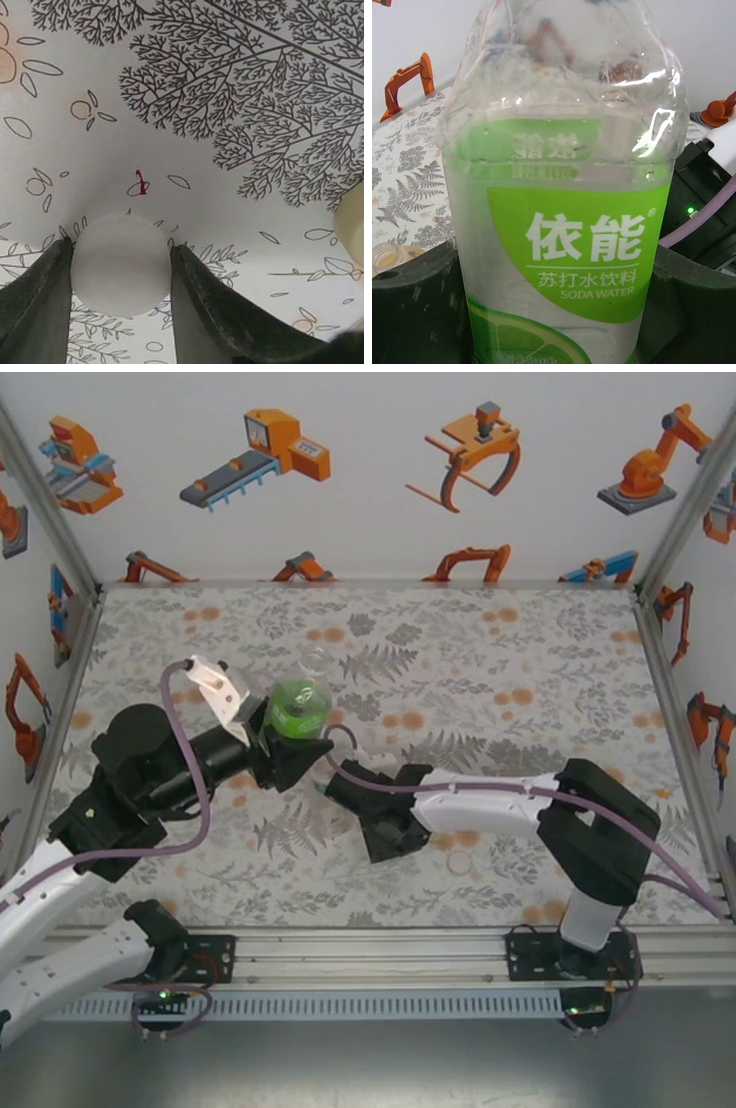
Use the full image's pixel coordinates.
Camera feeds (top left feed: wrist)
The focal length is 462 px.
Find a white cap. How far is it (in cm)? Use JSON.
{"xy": [120, 262], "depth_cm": 13.7}
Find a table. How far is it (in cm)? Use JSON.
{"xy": [278, 54], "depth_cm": 11.4}
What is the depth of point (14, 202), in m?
0.140
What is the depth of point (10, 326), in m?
0.080
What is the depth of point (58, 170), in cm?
13.3
